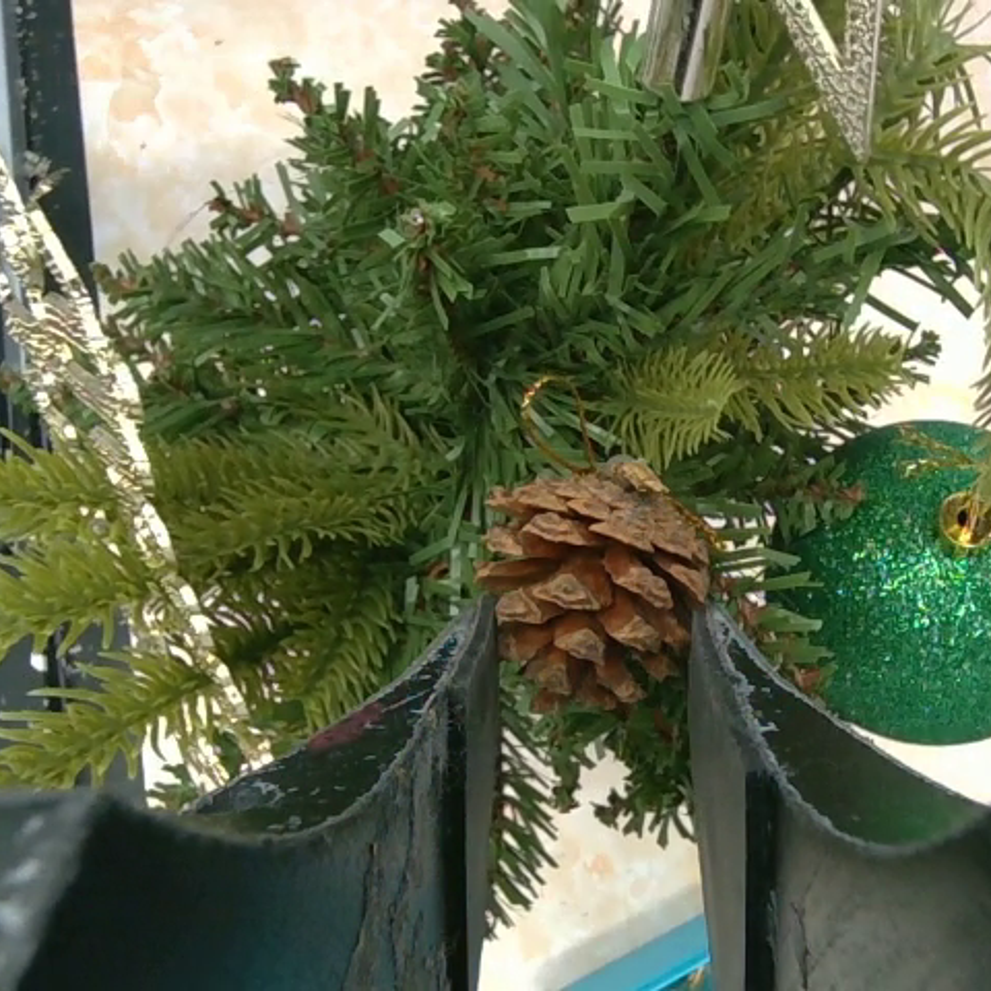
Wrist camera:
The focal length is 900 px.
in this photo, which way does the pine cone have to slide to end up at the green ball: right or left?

right

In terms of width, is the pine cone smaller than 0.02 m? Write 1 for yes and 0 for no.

0

